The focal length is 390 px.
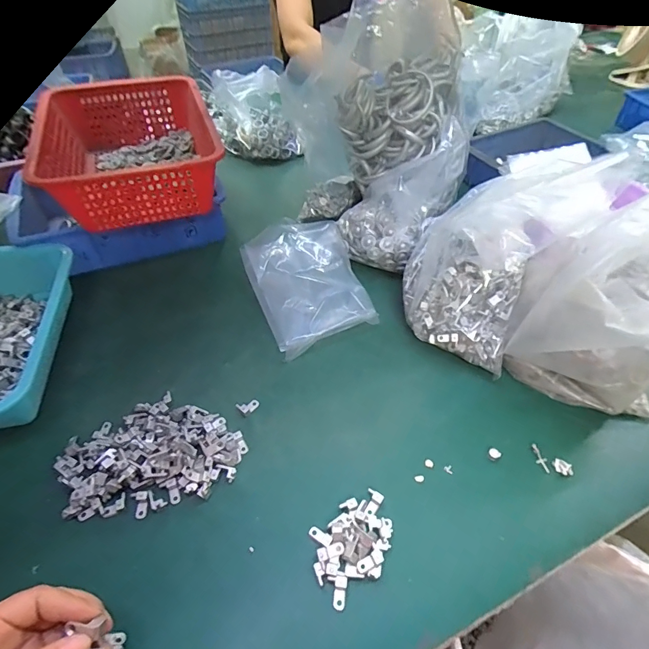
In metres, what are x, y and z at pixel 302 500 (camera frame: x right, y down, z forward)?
(-0.022, 0.176, 0.396)

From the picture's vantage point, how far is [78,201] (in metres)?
0.48

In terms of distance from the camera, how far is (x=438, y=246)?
0.50 metres

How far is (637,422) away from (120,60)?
247.9cm

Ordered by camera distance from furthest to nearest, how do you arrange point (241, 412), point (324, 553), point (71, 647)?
1. point (241, 412)
2. point (324, 553)
3. point (71, 647)

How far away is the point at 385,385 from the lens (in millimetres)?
477

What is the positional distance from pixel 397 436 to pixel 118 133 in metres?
0.65

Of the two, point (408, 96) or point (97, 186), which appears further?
point (408, 96)

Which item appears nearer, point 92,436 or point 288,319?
point 92,436

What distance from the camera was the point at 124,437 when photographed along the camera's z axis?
433 millimetres

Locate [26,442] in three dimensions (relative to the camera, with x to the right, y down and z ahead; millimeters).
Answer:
(-339, 135, 448)

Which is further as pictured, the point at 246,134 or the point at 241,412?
the point at 246,134

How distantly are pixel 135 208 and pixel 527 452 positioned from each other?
0.58 metres

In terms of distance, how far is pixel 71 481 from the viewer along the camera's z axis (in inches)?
16.13

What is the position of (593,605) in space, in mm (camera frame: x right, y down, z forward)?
(389, 408, 571)

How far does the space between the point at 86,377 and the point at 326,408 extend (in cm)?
32.2

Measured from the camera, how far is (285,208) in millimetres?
802

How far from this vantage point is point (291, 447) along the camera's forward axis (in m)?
0.43

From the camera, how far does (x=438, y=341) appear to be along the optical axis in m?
0.49

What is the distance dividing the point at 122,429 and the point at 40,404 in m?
0.13

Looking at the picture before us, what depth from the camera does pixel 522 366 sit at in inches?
19.02

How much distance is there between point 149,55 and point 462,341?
246.8 centimetres

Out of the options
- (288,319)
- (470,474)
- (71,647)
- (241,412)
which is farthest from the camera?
(288,319)
